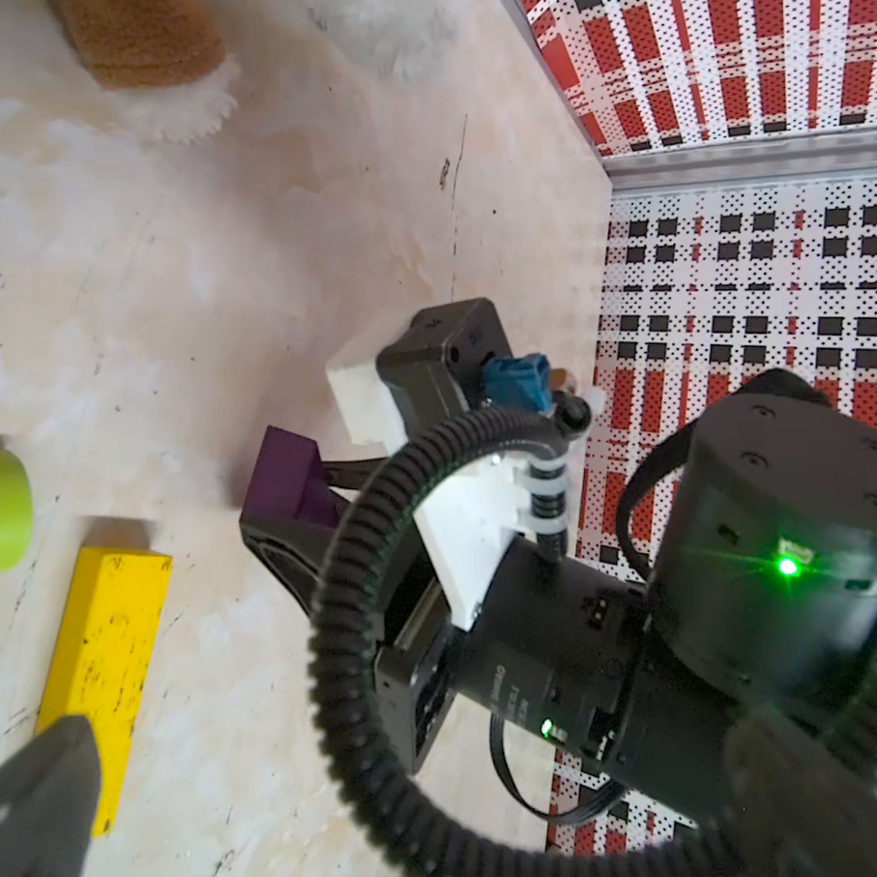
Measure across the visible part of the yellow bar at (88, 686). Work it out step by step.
Physical span ~ 3.2 cm
Edges: (47, 677), (141, 699)
Span in pixels = sqrt((141 - 47)**2 + (699 - 677)**2) = 97 px
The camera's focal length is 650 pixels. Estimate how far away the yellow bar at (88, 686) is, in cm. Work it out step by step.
Depth = focal length * physical span / span in pixels = 650 * 3.2 / 97 = 21.4 cm
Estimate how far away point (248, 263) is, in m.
0.28
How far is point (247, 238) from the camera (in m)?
0.28
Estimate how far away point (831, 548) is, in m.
0.14
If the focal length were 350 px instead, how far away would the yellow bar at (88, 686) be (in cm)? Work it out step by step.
Depth = focal length * physical span / span in pixels = 350 * 3.2 / 97 = 11.5 cm
